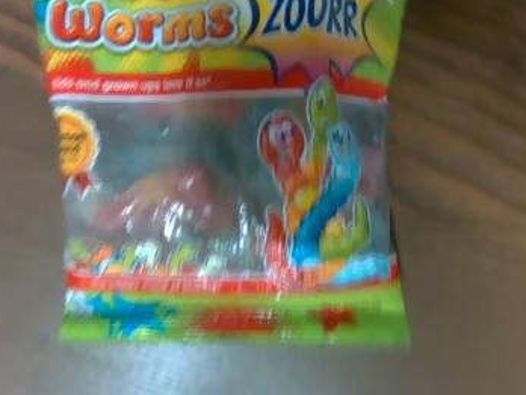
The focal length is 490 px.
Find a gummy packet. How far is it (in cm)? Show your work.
Position in the image: (216, 80)
Edge pixels: (61, 164), (384, 164)
Span in pixels = 384 - 61 = 323 px
Real span ≈ 12.1 cm
Distance from the camera = focal length * real span / span in pixels = 490 * 12.1 / 323 = 18.4 cm
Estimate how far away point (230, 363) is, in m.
0.22
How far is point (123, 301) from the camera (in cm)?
19.6
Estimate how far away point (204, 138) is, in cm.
17.3
